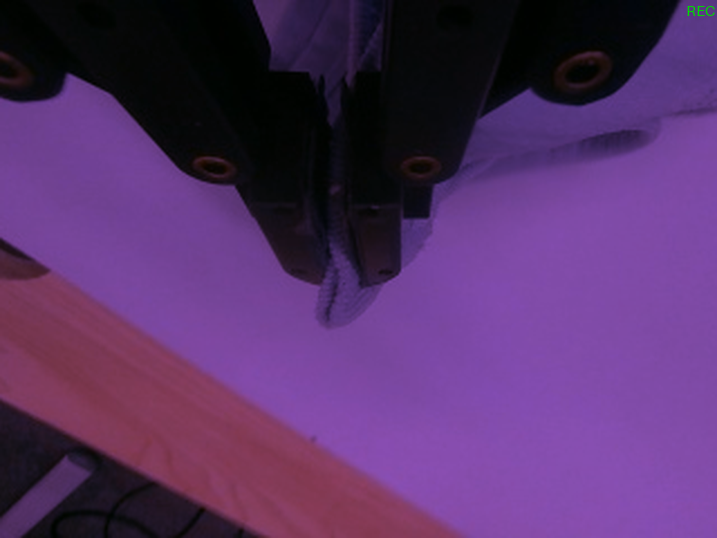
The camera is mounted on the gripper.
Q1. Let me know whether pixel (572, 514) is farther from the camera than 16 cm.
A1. Yes.

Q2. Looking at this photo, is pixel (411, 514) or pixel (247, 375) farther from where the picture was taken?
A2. Pixel (411, 514).

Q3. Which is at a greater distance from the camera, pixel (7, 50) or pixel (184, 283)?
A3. Pixel (184, 283).

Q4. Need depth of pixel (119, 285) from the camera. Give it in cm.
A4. Approx. 19 cm.

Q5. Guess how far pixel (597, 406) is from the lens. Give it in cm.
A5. Approx. 21 cm.

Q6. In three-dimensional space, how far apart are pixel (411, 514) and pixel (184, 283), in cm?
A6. Approx. 19 cm.

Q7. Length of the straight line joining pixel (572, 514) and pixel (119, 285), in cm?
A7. Approx. 24 cm.

